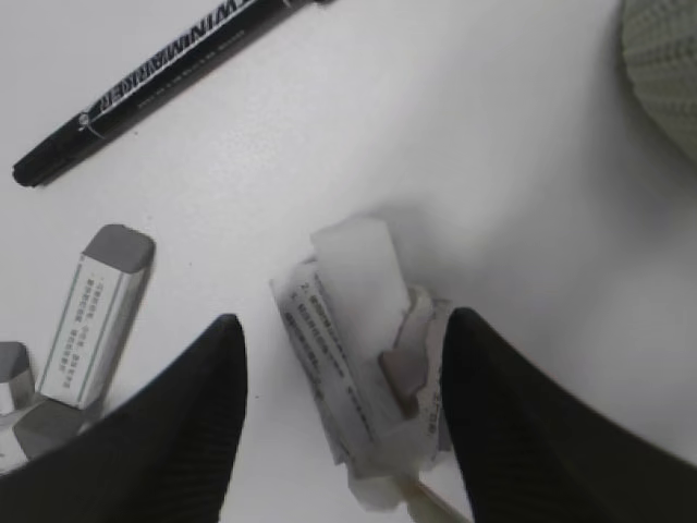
are your jaws right of the black pen @ (223, 32)? True or false?
True
Looking at this photo, which direction (right or left) should the gripper shift to line up with the eraser @ (114, 264)?
Left
With the eraser @ (114, 264) as the fixed target, is the black pen @ (223, 32) moved down or up in the image?
Down
Would moving the gripper ahead by 80 mm leave its fingertips short of the eraser @ (114, 264)? True or false?
False
